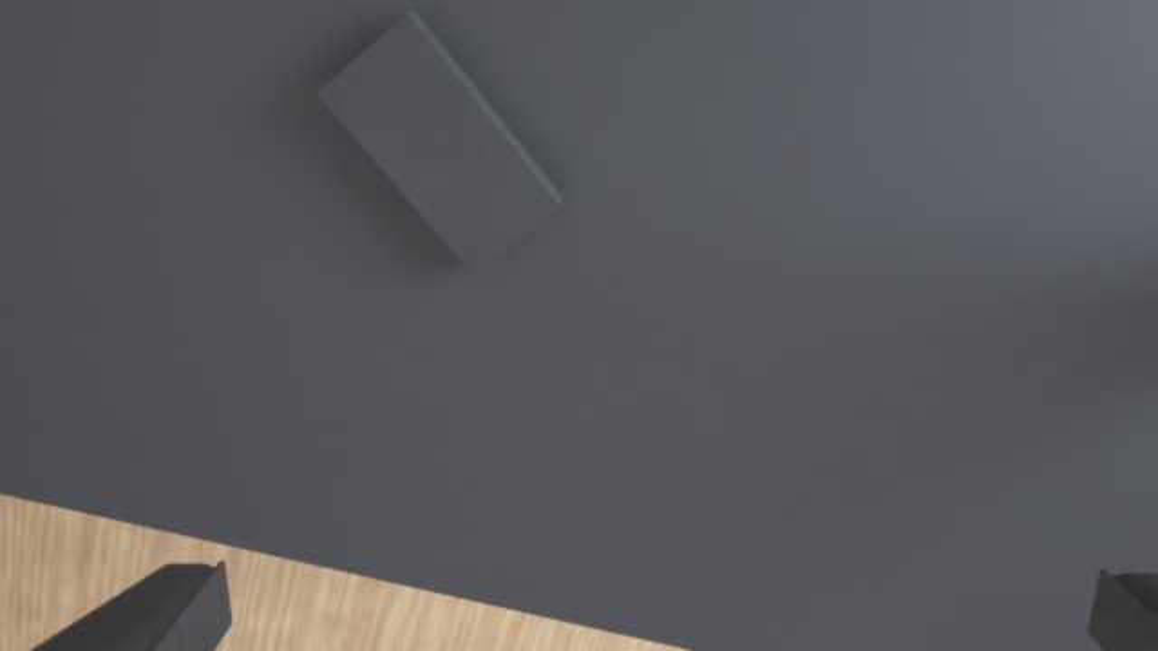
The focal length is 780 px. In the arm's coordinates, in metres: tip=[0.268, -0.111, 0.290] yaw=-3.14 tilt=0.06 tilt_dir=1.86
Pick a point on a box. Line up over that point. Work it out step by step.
Box: at (440, 143)
Where the gripper would land: (594, 201)
Error right in the image ≈ -0.064 m
Error up in the image ≈ 0.027 m
Image right, in the arm's axes = (cos(yaw), sin(yaw)) = (cos(-3.14), sin(-3.14)) = (-1.000, -0.002)
Image up, in the arm's axes = (-sin(yaw), cos(yaw)) = (0.002, -1.000)
Move = error right × image right + error up × image up = -0.064 × (-1.000, -0.002) + 0.027 × (0.002, -1.000) = (0.064, -0.027) m
Goal = tip + move = (0.268, -0.111) + (0.064, -0.027) = (0.332, -0.138) m
Distance to move = √(0.064² + (-0.027)²) = 0.069 m
Lined up before the move (within 0.02 m)? 0.069 ≥ 0.02, so no
